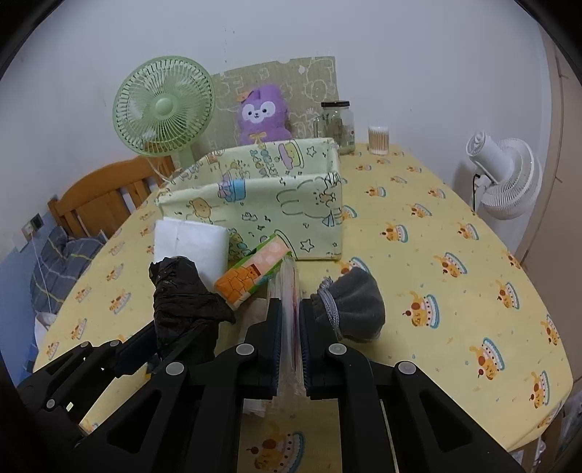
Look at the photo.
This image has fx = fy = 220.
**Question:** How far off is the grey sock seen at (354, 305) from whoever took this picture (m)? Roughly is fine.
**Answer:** 0.15

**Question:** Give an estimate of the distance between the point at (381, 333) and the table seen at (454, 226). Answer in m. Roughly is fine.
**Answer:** 0.21

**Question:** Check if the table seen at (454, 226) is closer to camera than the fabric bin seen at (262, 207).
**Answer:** no

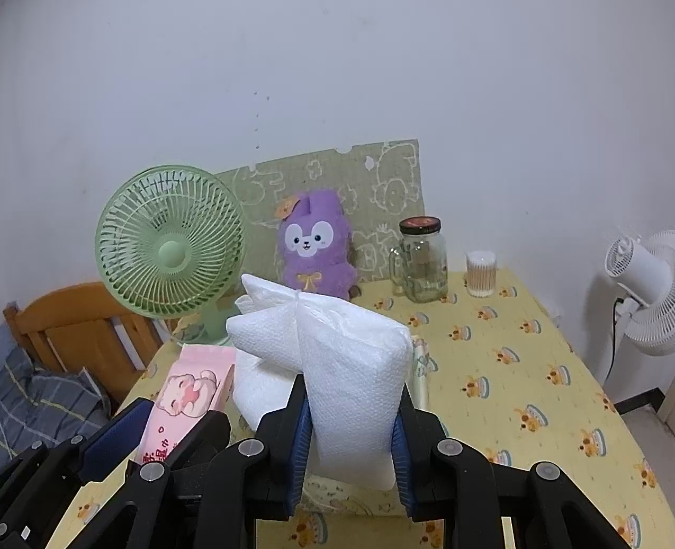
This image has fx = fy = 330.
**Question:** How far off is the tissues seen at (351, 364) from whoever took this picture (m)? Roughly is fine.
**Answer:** 0.09

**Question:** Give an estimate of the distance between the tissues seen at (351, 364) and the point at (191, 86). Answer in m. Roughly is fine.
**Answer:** 0.69

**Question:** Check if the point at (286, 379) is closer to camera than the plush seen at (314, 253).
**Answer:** yes

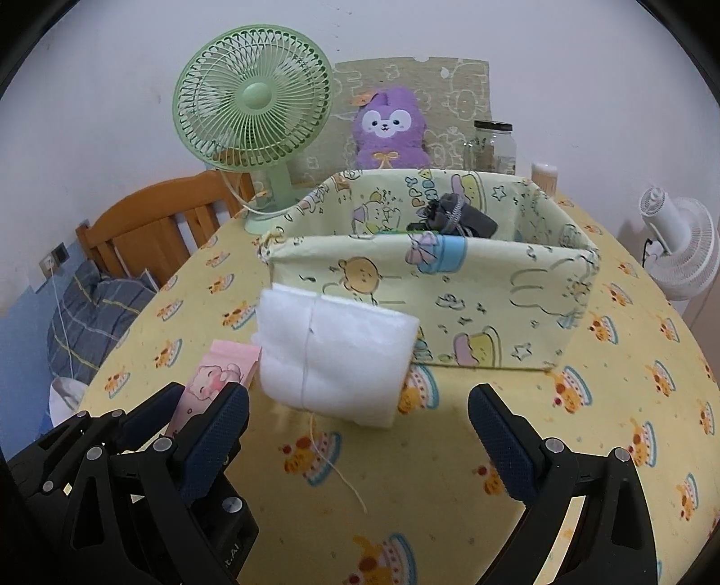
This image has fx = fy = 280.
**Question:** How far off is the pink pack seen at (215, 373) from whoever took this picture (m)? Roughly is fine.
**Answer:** 0.14

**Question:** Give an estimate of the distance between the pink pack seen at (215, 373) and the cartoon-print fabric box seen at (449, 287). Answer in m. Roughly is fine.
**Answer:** 0.14

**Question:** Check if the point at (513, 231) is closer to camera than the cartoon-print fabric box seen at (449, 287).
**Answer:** no

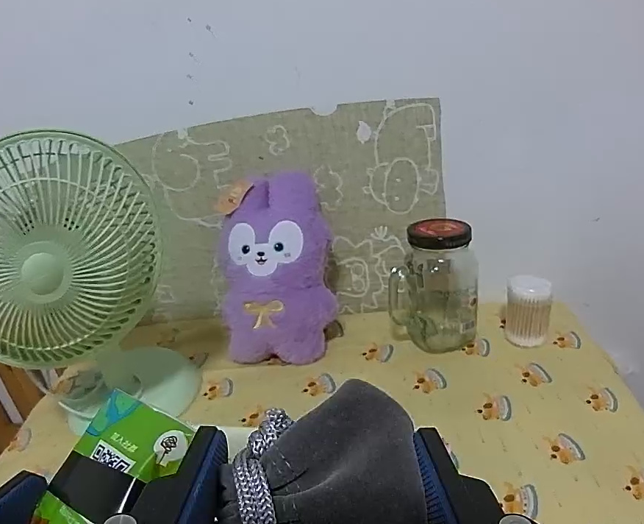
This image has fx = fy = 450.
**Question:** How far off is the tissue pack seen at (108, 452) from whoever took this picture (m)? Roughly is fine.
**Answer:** 0.12

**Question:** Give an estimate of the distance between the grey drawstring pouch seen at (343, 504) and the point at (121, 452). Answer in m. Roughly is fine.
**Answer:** 0.07

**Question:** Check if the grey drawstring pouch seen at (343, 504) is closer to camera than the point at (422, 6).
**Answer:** yes

